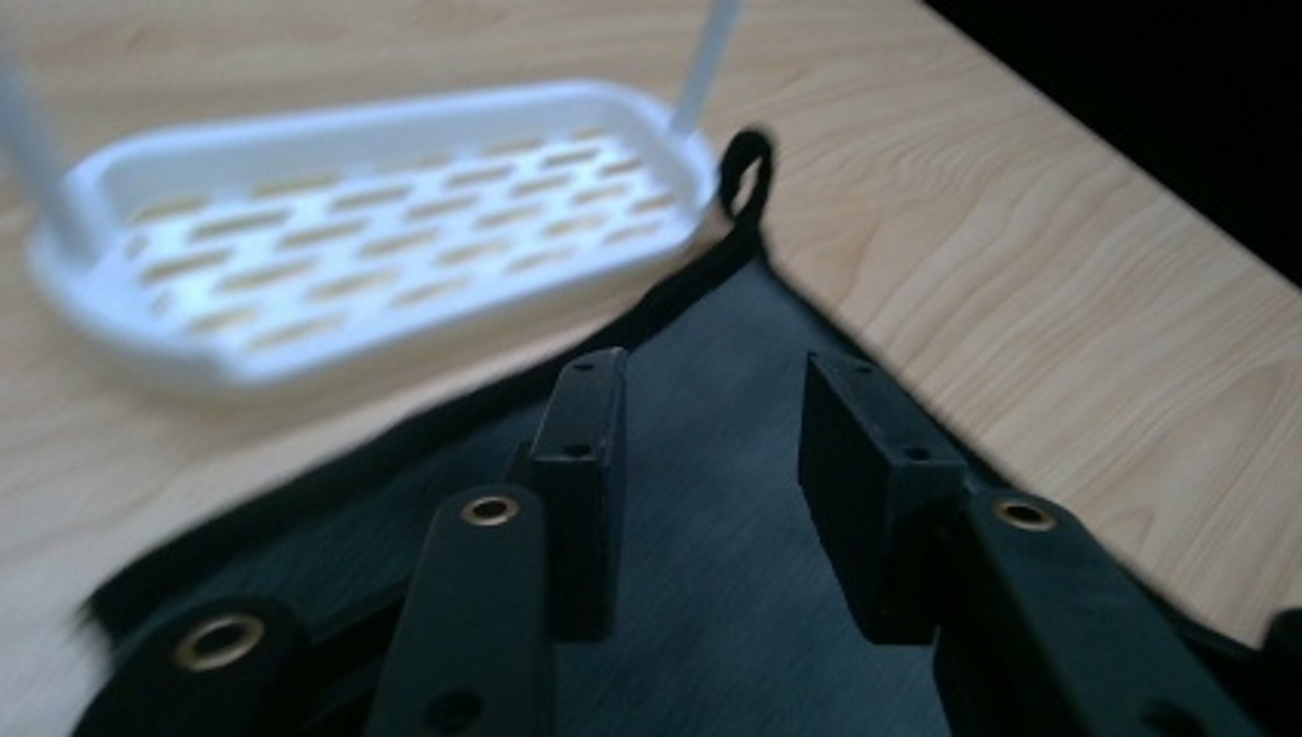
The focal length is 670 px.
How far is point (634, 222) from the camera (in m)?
0.200
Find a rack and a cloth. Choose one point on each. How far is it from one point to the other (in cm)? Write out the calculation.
Rack: at (370, 231), depth ≈ 17.0 cm
Cloth: at (738, 677), depth ≈ 13.5 cm
Offset across the image ≈ 13.2 cm
Depth offset = 17.0 − 13.5 = 3.5 cm
Straight-line distance = √(offset across the image² + depth offset²) = √(13.2² + 3.5²) = 13.7 cm
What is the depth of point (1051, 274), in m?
0.276
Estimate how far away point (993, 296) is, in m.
0.255
